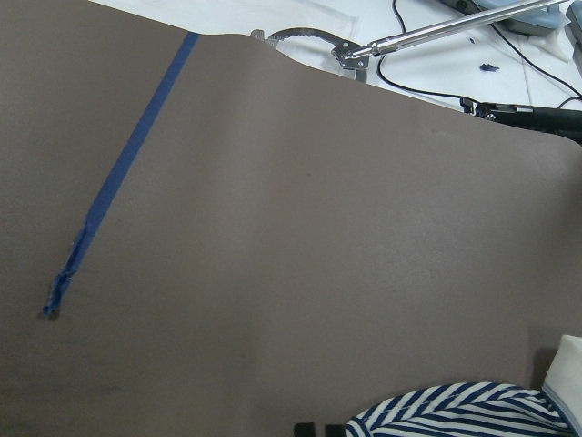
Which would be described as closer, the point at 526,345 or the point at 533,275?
the point at 526,345

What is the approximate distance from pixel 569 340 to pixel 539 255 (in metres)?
0.071

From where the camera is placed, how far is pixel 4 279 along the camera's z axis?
8.90 inches

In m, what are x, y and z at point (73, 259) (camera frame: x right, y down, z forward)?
(-0.124, 0.022, 0.239)

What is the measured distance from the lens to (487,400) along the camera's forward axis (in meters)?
0.238

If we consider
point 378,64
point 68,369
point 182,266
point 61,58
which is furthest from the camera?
point 378,64

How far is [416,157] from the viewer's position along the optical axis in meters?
0.336

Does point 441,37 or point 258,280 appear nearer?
point 258,280

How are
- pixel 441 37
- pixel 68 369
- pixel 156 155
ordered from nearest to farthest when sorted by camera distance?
1. pixel 68 369
2. pixel 156 155
3. pixel 441 37

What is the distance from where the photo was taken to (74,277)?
0.769 ft

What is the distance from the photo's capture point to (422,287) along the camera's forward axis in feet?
0.904

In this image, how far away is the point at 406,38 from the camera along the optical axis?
1.809 ft

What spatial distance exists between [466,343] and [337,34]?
18.14 inches

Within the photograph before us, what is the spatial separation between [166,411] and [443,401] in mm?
149

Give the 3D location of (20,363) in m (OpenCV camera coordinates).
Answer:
(-0.133, 0.070, 0.207)

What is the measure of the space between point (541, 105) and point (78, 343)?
0.632 metres

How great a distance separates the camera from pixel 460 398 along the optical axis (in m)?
0.237

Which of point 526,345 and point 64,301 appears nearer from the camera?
point 64,301

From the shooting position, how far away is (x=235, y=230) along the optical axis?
269mm

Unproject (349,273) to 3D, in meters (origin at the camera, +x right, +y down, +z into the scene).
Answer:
(0.037, 0.034, 0.270)

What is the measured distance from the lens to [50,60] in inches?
12.30

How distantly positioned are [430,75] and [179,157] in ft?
1.377

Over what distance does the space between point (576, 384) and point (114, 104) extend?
1.130 feet
